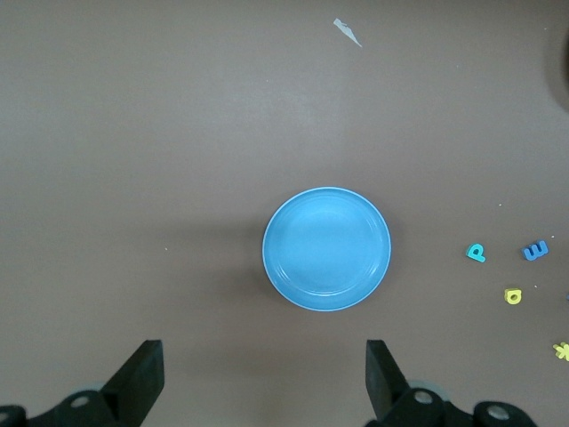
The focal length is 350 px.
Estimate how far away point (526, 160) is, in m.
0.538
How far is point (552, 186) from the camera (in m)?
0.546
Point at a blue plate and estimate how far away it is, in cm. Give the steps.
Position in the image: (326, 242)
Endpoints: (281, 294), (371, 204)
Apparent span = sqrt((371 - 281)**2 + (294 - 204)**2) = 127 px
Real span ~ 19.6 cm
Depth = focal length * real span / apparent span = 350 * 19.6 / 127 = 54.0 cm
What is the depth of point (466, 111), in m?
0.523
